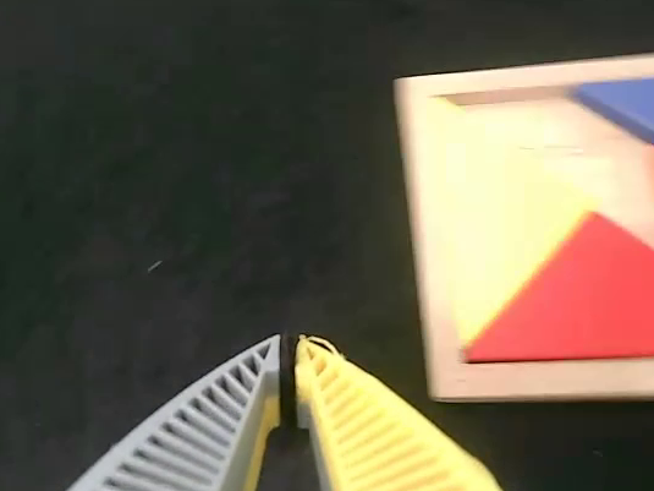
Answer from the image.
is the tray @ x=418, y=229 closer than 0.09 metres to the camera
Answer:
no
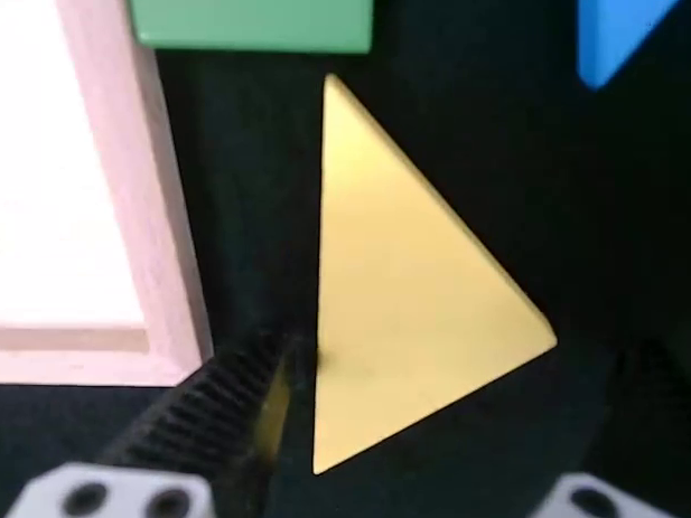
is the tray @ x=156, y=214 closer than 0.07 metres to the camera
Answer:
no
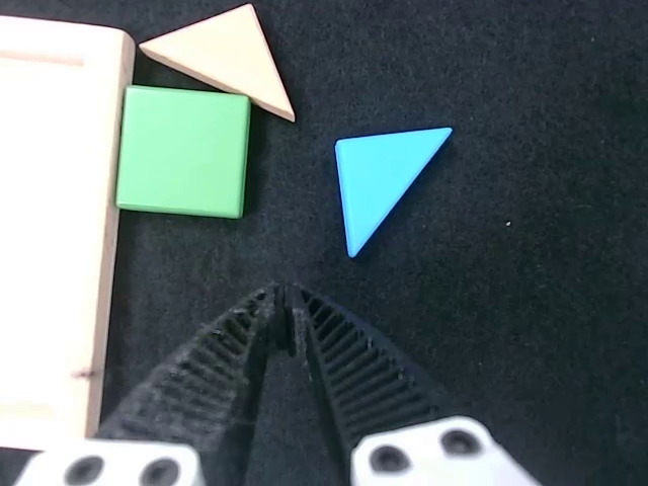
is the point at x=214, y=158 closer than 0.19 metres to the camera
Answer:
yes
